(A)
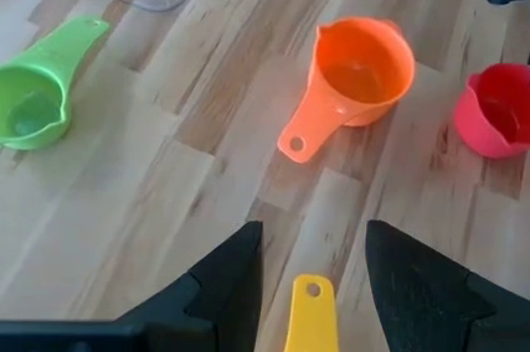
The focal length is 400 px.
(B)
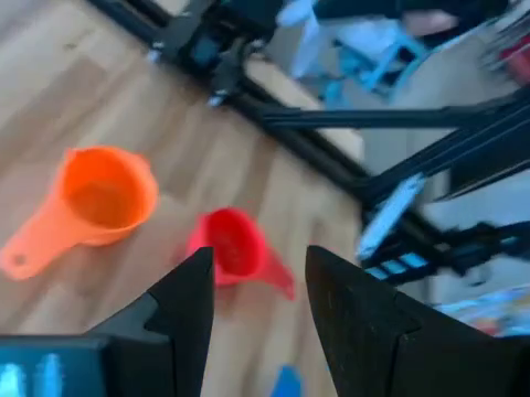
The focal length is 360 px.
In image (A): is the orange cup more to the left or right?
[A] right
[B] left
A

